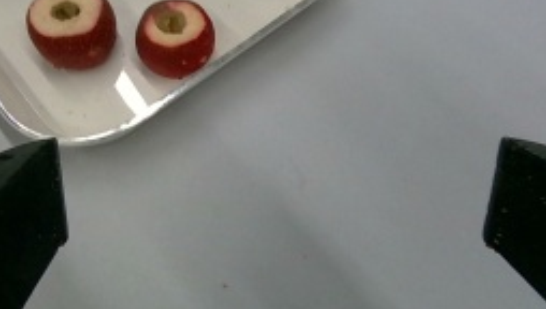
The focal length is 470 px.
How far away does the point at [190, 155] sit from the point where this was shot, in inches? No need to be exact.

6 inches

Taking 4 inches as the threshold, is the point at [497, 56] beyond it from the camera?

Yep

does the point at [37, 129] exceed 9.5 inches in distance from the camera

Nope

I need to know if the point at [314, 134] is closer than 5 inches to the camera.

Nope

Please give distance of the point at [37, 129] from the point at [469, 241]. I need it in inches. No need to be exact.

6 inches

The point at [422, 31] is how far from the camera, in inches? No need to be exact.

8 inches

What's the depth of the point at [469, 241] in this frame, in inches? No need to be exact.

7 inches

Work out how far the point at [317, 119] is from the camera's viewpoint. I need it in inches. No need to be exact.

7 inches

